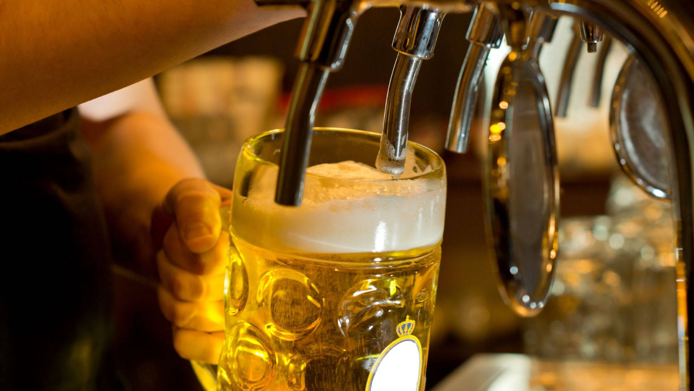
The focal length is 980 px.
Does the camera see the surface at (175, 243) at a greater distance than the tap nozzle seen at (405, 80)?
yes

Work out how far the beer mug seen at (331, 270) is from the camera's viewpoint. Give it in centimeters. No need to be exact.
~47 cm

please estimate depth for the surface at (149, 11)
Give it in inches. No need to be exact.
~18 in

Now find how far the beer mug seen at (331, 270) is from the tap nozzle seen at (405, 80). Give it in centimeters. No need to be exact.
~10 cm

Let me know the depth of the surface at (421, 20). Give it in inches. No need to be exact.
~16 in

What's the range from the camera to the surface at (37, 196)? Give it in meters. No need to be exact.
~0.65 m

